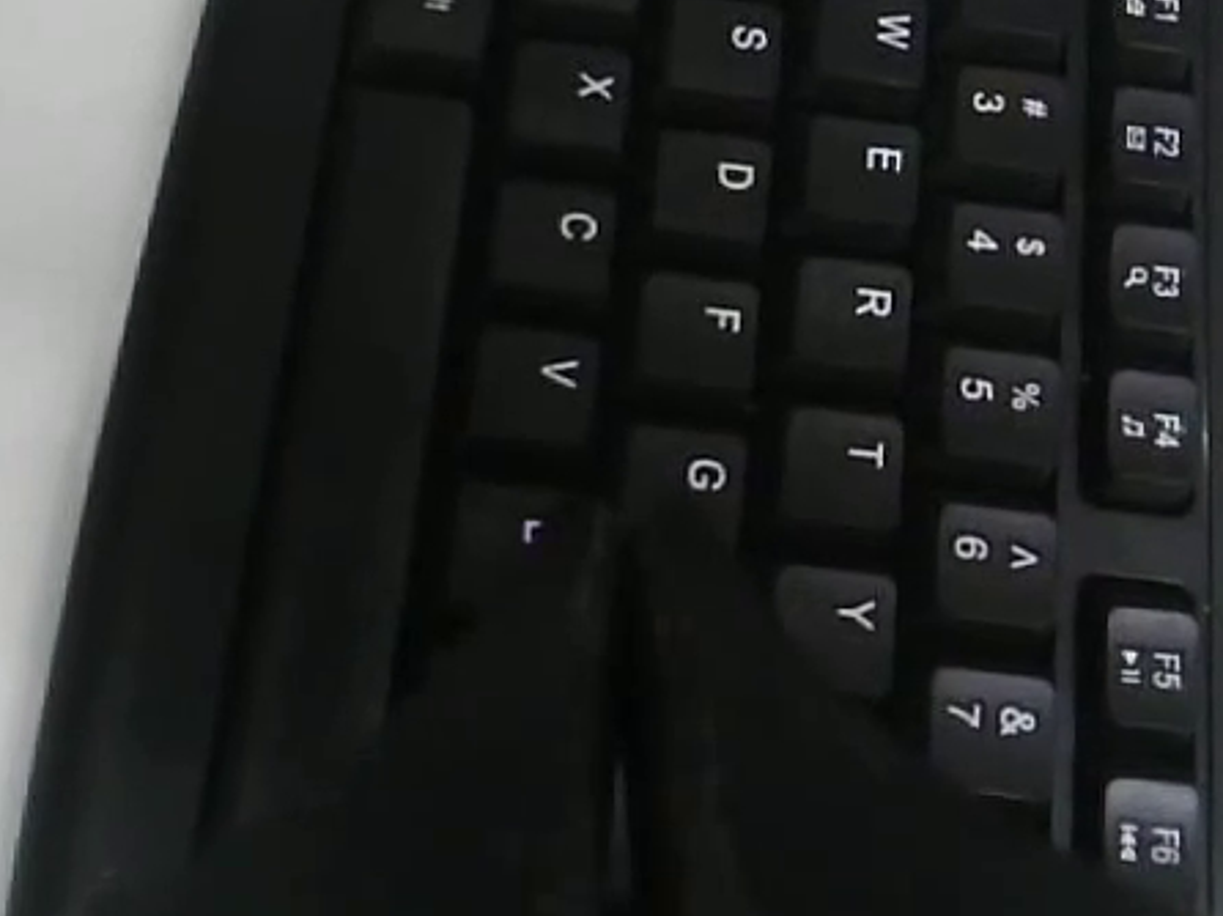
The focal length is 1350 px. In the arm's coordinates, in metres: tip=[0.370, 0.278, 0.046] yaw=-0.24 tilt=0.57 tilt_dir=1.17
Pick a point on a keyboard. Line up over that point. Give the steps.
Keyboard: at (733, 100)
Going straight down, the gripper lands at: (584, 648)
Gap right in the picture ≈ 0.018 m
Gap up in the picture ≈ 0.067 m
Picture right, in the arm's axes = (cos(yaw), sin(yaw)) = (cos(-0.24), sin(-0.24)) = (0.971, -0.238)
Picture up, in the arm's axes = (-sin(yaw), cos(yaw)) = (0.238, 0.971)
Move = gap right · picture right + gap up · picture up = 0.018 · (0.971, -0.238) + 0.067 · (0.238, 0.971) = (0.033, 0.061) m
Target = tip + move = (0.370, 0.278) + (0.033, 0.061) = (0.403, 0.339) m
Length of the move = √(0.033² + 0.061²) = 0.069 m
Lined up already (within 0.02 m)? 0.069 ≥ 0.02, so no
